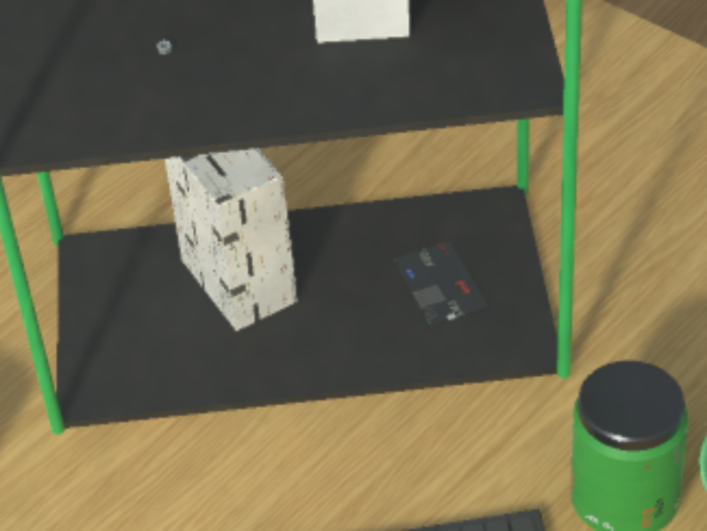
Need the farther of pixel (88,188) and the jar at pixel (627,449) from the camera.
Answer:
pixel (88,188)
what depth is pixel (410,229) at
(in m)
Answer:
roughly 1.81 m
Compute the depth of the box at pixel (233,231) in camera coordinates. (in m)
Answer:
roughly 1.66 m
